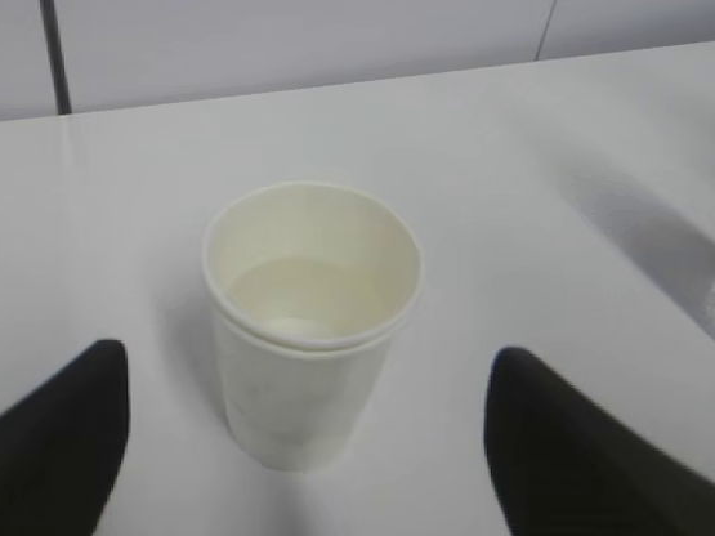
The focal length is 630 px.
would the cup at pixel <312, 271> be more than 1 inch across
Yep.
What is the length of the cup at pixel <312, 271> at its widest or tallest, whichever is longer? In inches, please.
~3.9 inches.
